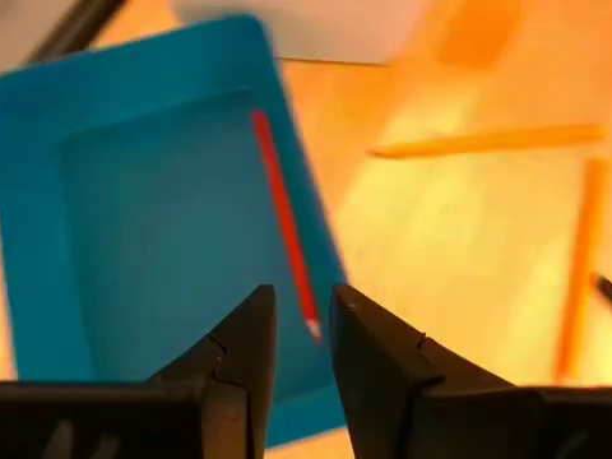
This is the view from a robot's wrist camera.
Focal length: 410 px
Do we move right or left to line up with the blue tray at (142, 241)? Left.
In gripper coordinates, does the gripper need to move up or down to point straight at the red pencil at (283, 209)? Down.
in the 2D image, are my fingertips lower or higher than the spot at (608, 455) Higher.
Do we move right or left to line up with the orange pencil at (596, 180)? Right.
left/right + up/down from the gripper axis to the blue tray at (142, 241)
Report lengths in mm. Left: 98 millimeters, then down: 49 millimeters.
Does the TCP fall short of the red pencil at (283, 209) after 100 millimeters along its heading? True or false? True.
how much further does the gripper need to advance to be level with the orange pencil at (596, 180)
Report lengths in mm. 198 millimeters.
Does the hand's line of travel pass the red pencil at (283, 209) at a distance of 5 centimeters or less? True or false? True.
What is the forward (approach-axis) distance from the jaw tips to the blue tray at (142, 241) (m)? 0.175 meters.
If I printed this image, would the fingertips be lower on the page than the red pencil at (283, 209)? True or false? True.
